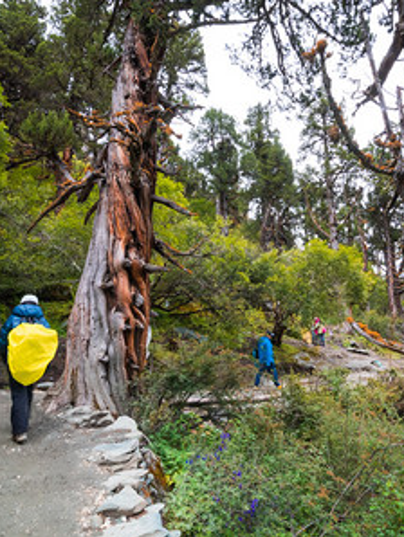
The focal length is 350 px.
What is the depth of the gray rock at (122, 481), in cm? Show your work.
Edge pixels: (104, 481), (147, 477)
Real span ≈ 33.3 cm
Span in the image = sqrt((147 - 104)^2 + (481 - 477)^2) = 43 px
Depth = focal length * real span / span in the image = 350 * 33.3 / 43 = 271.0 cm
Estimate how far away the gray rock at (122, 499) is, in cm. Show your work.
Edge pixels: (98, 513), (137, 491)
Real span ≈ 30.1 cm
Span in the image = sqrt((137 - 98)^2 + (513 - 491)^2) = 45 px
Depth = focal length * real span / span in the image = 350 * 30.1 / 45 = 234.1 cm
